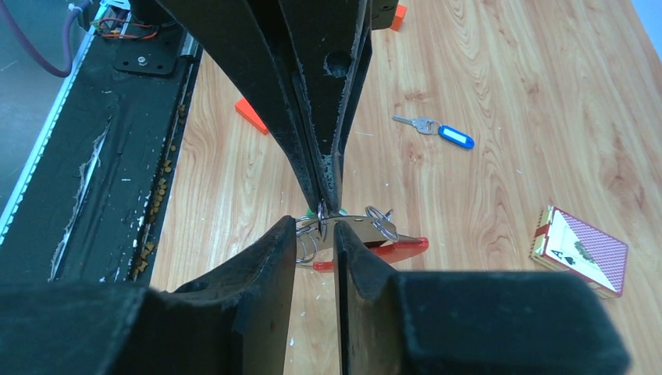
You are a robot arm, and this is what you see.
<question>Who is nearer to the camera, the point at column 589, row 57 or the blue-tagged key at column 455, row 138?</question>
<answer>the blue-tagged key at column 455, row 138</answer>
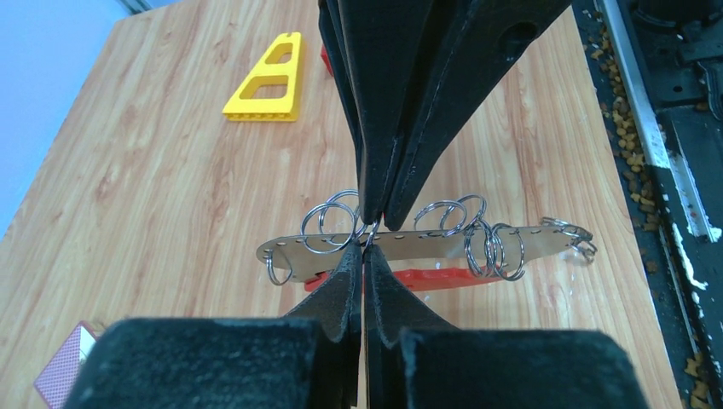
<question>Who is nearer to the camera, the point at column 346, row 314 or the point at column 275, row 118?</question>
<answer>the point at column 346, row 314</answer>
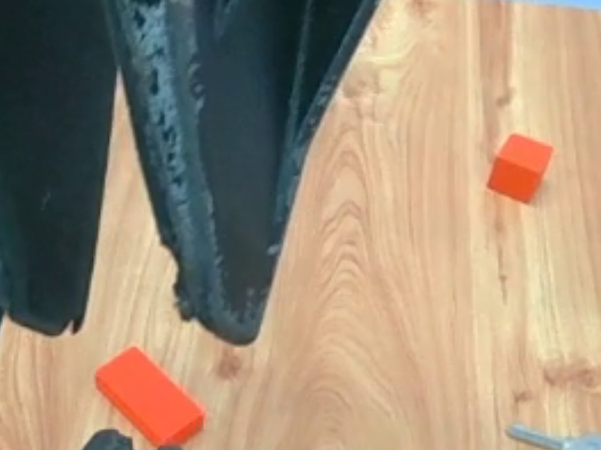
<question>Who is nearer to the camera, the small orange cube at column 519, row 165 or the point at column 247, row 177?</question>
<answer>the point at column 247, row 177</answer>
